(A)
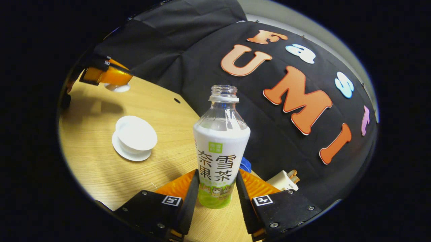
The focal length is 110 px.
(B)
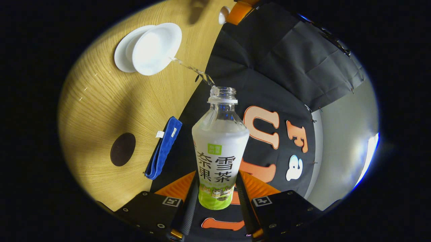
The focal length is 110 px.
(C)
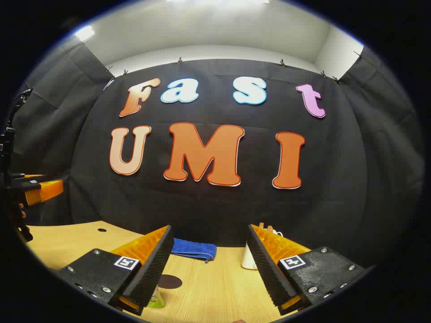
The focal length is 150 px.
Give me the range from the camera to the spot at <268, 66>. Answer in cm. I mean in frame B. 68.0 centimeters
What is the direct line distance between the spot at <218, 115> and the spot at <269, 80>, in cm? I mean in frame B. 81.8 centimeters
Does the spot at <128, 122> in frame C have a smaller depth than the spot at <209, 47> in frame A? no
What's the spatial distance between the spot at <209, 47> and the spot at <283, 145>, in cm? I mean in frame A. 82.3 centimeters
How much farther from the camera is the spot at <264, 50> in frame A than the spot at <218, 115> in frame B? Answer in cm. 39.1 centimeters
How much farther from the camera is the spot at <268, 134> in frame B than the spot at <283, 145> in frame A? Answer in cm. 17.5 centimeters
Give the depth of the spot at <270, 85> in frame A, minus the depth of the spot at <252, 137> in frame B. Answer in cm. -11.7 centimeters
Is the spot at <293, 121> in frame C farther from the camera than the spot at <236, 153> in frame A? yes
